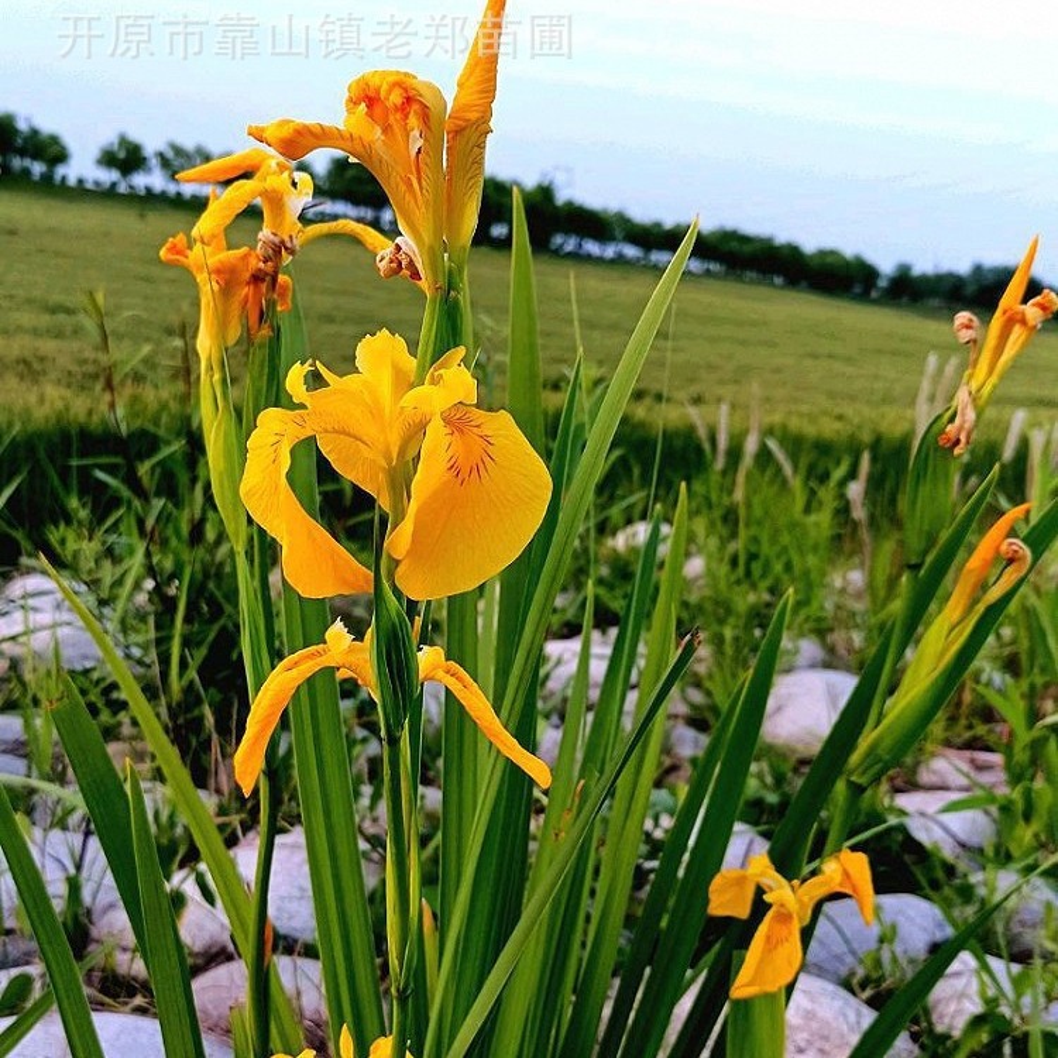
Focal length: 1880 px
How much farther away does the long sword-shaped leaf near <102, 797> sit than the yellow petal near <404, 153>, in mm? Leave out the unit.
88
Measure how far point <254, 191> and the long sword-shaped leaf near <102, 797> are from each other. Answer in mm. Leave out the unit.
201
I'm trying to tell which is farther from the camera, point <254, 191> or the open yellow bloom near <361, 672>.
point <254, 191>
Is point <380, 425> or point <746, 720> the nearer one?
point <380, 425>
